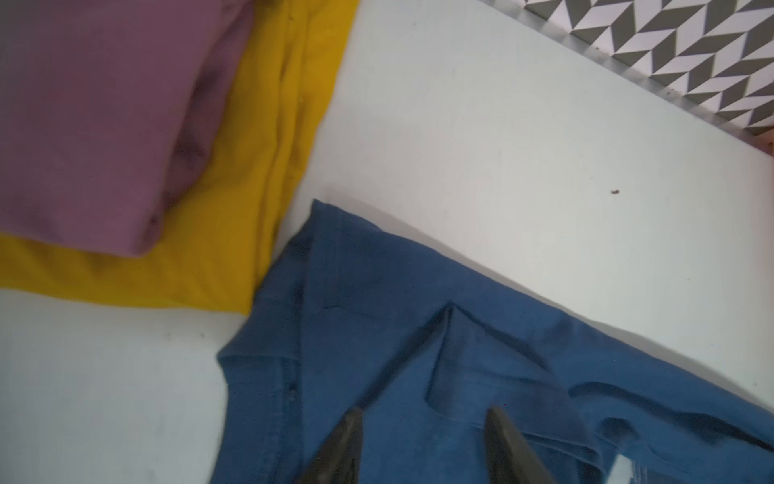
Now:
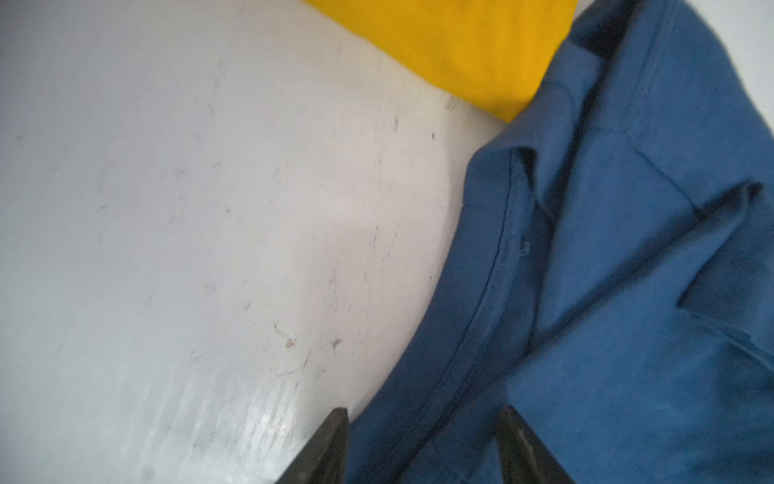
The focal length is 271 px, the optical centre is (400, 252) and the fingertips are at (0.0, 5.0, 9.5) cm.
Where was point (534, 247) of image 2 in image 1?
[296, 395]
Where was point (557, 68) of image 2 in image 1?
[264, 289]
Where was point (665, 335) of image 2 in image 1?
[423, 426]
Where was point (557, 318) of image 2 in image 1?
[316, 446]
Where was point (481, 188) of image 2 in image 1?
[237, 372]
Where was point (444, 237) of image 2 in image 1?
[226, 403]
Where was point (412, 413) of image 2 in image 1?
out of view
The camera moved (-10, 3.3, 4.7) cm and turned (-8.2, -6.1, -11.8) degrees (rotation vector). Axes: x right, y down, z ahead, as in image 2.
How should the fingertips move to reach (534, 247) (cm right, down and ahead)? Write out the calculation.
Match in image 1: (296, 395)
Lens distortion: small
Corrected for the turn = (296, 395) rotated by (8.2, 6.1, 11.8) degrees = (312, 326)
Parallax in x = 312 - 534 = -222 px
Pixels from centre = 312 - 400 = -88 px
Depth = (focal length * move right - pixels from centre * move ahead) / parallax = (271 * (-10) - (-88) * 4.7) / (-222) = (-2710 - (-413.6)) / (-222) = -2296.4 / (-222) = 10.3 cm
Right of the camera = (x - centre x) * depth / focal length = (534 - 400) * 10.3 / 271 = 5.1 cm
Down from the camera = (y - centre y) * depth / focal length = (247 - 252) * 10.3 / 271 = -0.2 cm
From the fingertips = (right, down, depth) - fingertips = (5.1, -0.2, 10.3) - (0.0, 5.0, 9.5) = (5.1, -5.2, 0.8) cm
If I closed now, would that point be between the fingertips? no
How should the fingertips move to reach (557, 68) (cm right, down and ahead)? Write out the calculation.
Match in image 1: (264, 289)
Lens distortion: small
Corrected for the turn = (264, 289) rotated by (8.2, 6.1, 11.8) degrees = (298, 225)
Parallax in x = 298 - 557 = -259 px
Pixels from centre = 298 - 400 = -102 px
Depth = (focal length * move right - pixels from centre * move ahead) / parallax = (271 * (-10) - (-102) * 4.7) / (-259) = (-2710 - (-479.4)) / (-259) = -2230.6 / (-259) = 8.6 cm
Right of the camera ~ 4.9 cm
Down from the camera ~ -5.5 cm
From the fingertips = (right, down, depth) - fingertips = (4.9, -5.5, 8.6) - (0.0, 5.0, 9.5) = (4.9, -10.5, -0.9) cm
If I closed now, would that point be between the fingertips? no
